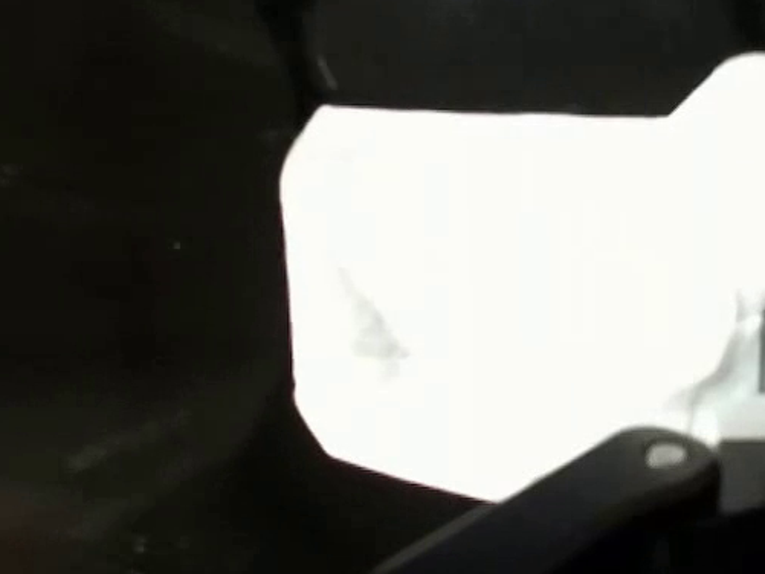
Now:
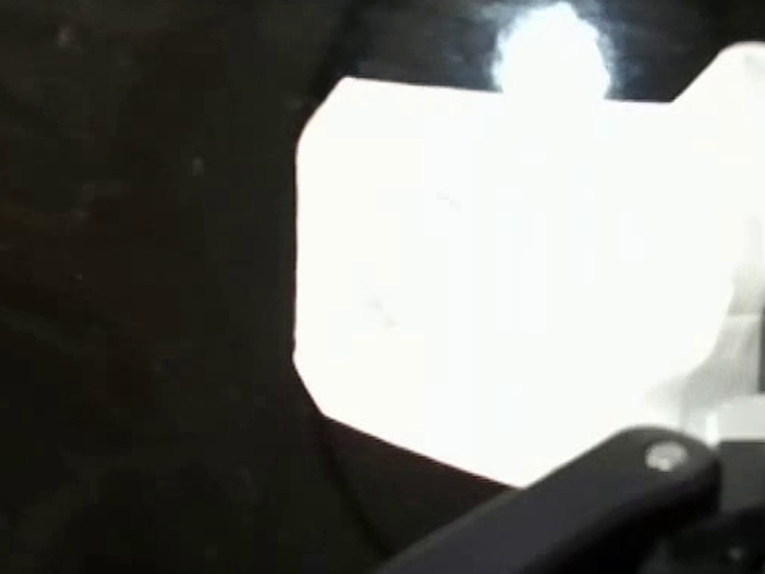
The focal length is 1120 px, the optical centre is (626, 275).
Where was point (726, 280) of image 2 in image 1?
moved
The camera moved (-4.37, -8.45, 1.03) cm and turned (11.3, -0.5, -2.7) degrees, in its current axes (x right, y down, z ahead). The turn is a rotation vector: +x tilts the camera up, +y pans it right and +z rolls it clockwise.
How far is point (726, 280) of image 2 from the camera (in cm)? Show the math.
Same point in image 1: it moved, so can't triangulate
Depth by eye ≈ 16.8 cm
